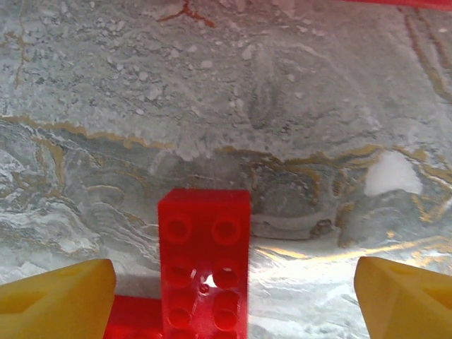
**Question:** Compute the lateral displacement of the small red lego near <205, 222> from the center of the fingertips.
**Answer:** Left: 1.0 centimeters.

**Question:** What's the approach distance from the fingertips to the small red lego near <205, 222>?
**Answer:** 0.8 centimeters.

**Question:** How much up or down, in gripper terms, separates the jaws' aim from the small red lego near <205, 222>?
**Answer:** Up: 1.5 centimeters.

